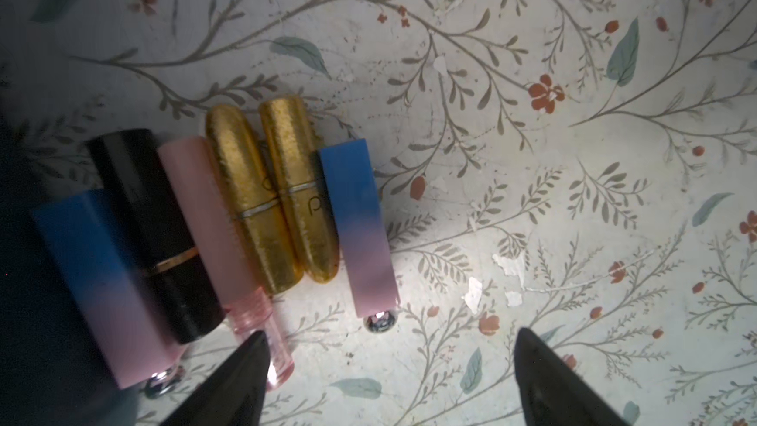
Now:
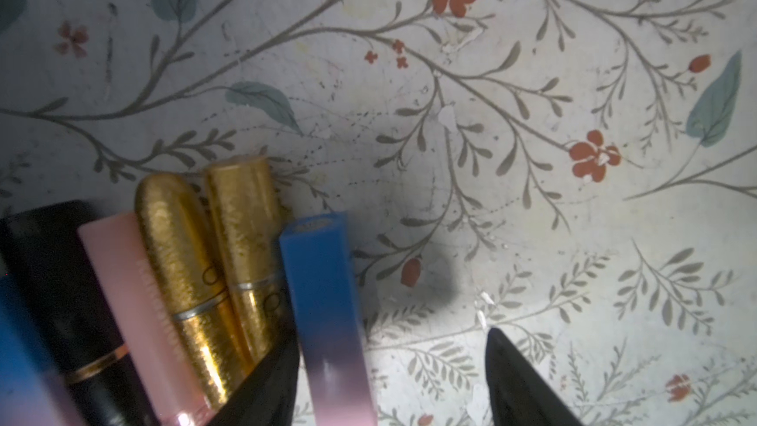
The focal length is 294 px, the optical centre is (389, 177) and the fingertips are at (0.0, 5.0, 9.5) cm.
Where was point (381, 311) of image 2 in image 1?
[396, 220]
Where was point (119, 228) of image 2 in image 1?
[191, 148]
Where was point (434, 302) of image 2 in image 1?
[436, 211]
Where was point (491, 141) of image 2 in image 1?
[473, 83]
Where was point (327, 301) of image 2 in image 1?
[360, 202]
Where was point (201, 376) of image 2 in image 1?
[258, 268]
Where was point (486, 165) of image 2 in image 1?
[469, 101]
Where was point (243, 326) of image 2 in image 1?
[293, 224]
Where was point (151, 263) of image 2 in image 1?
[219, 174]
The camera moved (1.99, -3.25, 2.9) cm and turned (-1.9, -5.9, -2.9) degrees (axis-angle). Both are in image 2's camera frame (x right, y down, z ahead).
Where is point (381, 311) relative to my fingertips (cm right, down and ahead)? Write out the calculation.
Match in image 1: (396, 220)
Lens distortion: small
Corrected for the turn = (396, 220) rotated by (1.9, 5.9, 2.9) degrees = (424, 211)
Shift in y = 211 − 311 = -100 px
Pixels from centre = 211 − 177 = 34 px
Depth = (focal length × move down − pixels from centre × move ahead) ÷ shift = (294 × (-3.25) − 34 × 2.9) ÷ (-100) = (-955.5 − 98.6) ÷ (-100) = -1054.1 ÷ (-100) = 10.5 cm
Right of the camera ≈ -0.3 cm
Down from the camera ≈ 4.5 cm
From the fingertips = (right, down, depth) − fingertips = (-0.3, 4.5, 10.5) − (0.0, 5.0, 9.5) = (-0.3, -0.5, 1.0) cm
Between the fingers? maybe
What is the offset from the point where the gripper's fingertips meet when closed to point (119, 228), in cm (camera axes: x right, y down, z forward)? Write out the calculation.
Match in image 1: (191, 148)
Lens distortion: small
Corrected for the turn = (191, 148) rotated by (1.9, 5.9, 2.9) degrees = (233, 131)
Shift in x = 233 − 119 = 114 px
Pixels from centre = 233 − 389 = -156 px
Depth = (focal length × move right − pixels from centre × move ahead) ÷ shift = (294 × 1.99 − (-156) × 2.9) ÷ 114 = (585.06 − (-452.4)) ÷ 114 = 1037.46 ÷ 114 = 9.1 cm
Right of the camera = (x − centre x) × depth ÷ focal length = (119 − 389) × 9.1 ÷ 294 = -8.4 cm
Down from the camera = (y − centre y) × depth ÷ focal length = (228 − 177) × 9.1 ÷ 294 = 1.6 cm
From the fingertips = (right, down, depth) − fingertips = (-8.4, 1.6, 9.1) − (0.0, 5.0, 9.5) = (-8.4, -3.4, -0.4) cm
Between the fingers? no
